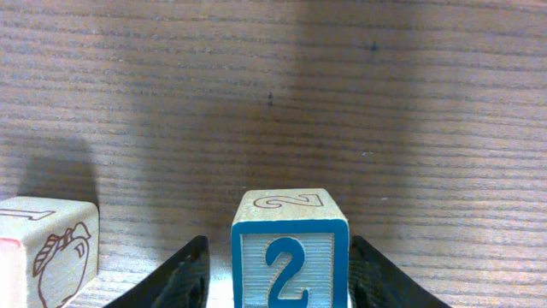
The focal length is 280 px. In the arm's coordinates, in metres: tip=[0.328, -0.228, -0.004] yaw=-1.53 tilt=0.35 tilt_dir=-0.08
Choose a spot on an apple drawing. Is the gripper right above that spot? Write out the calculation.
Apple drawing: at (47, 248)
Where the gripper would land: (272, 252)
Gap right in the image ≈ -0.062 m
Gap up in the image ≈ 0.010 m
Image right, in the arm's axes = (cos(yaw), sin(yaw)) = (cos(-1.53), sin(-1.53)) = (0.041, -0.999)
Image up, in the arm's axes = (-sin(yaw), cos(yaw)) = (0.999, 0.041)
Move = gap right * image right + gap up * image up = -0.062 * (0.041, -0.999) + 0.010 * (0.999, 0.041) = (0.007, 0.062) m
Target = tip + move = (0.328, -0.228) + (0.007, 0.062) = (0.335, -0.166) m
Distance to move = sqrt(0.007^2 + 0.062^2) = 0.062 m
Lined up (within 0.02 m)? 0.062 >= 0.02, so no
